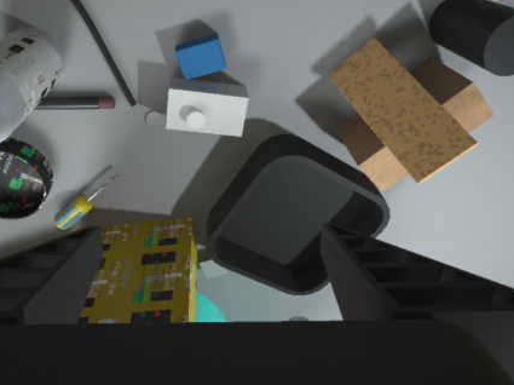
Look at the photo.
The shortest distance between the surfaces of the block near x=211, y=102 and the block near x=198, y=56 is 0.5 cm.
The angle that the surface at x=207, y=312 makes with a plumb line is 4°.
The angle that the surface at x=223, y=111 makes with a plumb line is 90°.
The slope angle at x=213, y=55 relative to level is 0°.
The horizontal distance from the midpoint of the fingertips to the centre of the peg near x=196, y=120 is 6.8 cm.
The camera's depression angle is 54°.
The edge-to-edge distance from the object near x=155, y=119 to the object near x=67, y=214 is 6.2 cm.
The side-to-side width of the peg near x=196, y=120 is 1.7 cm.
